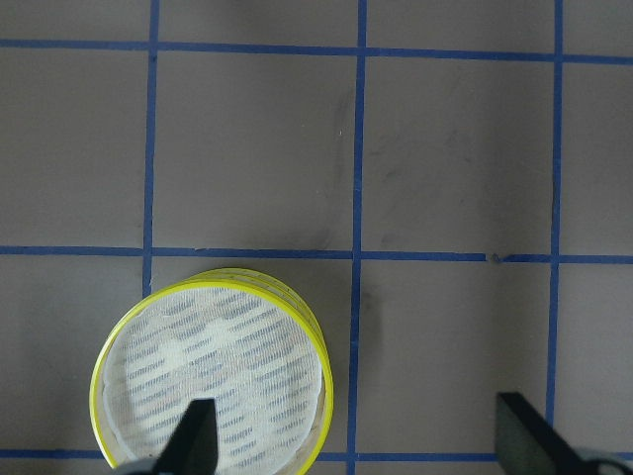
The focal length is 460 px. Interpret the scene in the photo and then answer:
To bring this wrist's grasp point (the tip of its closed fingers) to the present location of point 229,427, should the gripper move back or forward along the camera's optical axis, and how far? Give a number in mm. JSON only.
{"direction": "forward", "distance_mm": 293}

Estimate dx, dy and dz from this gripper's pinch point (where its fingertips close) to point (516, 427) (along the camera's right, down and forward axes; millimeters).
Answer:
(45, -5, -29)

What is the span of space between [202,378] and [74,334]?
7.52 inches

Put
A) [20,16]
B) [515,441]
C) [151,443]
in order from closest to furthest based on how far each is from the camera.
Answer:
1. [515,441]
2. [151,443]
3. [20,16]

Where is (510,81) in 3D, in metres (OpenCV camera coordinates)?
(0.225, -0.182, 0.544)

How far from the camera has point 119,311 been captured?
0.535 m

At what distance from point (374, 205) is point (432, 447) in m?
0.298

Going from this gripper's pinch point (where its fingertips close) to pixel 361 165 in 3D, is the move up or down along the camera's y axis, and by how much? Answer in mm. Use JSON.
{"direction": "up", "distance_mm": 141}

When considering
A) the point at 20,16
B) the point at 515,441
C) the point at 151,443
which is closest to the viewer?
the point at 515,441

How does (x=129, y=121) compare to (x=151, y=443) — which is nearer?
(x=151, y=443)

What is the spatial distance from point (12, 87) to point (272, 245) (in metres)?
0.354

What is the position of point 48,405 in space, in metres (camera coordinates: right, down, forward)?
(-0.321, 0.201, 0.534)

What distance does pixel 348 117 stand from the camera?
21.25 inches

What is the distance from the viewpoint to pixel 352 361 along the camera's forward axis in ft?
1.781

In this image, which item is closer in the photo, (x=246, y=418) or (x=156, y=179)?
(x=246, y=418)

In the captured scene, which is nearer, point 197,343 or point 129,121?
point 197,343

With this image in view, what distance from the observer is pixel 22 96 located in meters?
0.529

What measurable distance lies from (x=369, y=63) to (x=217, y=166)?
0.711 ft

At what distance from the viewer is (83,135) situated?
0.532 metres

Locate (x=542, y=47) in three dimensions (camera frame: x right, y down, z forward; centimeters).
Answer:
(26.3, -22.3, 54.5)

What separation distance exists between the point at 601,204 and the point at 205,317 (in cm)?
47.7

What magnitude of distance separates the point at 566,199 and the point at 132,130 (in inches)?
20.51

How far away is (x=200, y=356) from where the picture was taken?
1.484 feet

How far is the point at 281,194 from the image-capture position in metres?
0.539

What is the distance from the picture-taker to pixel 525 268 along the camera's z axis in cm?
54.7

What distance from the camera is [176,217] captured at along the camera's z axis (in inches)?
21.09

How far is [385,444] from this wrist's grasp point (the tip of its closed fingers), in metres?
0.435
